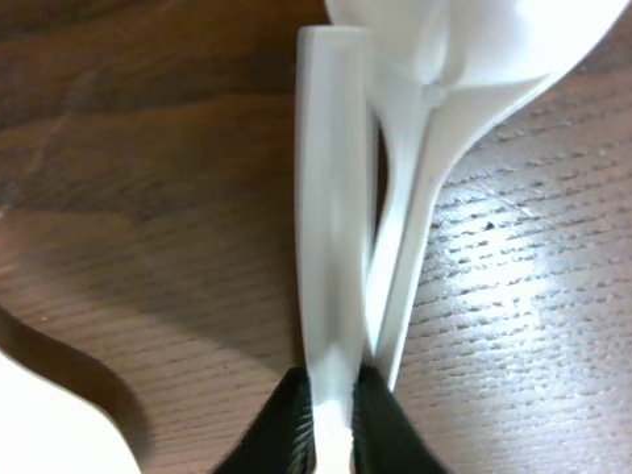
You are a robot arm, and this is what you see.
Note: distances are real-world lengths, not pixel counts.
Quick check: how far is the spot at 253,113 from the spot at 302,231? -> 2.2 cm.
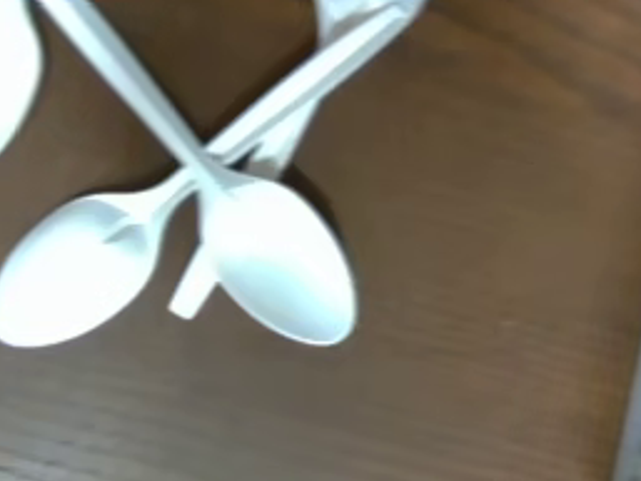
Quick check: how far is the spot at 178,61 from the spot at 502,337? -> 14.8 cm.
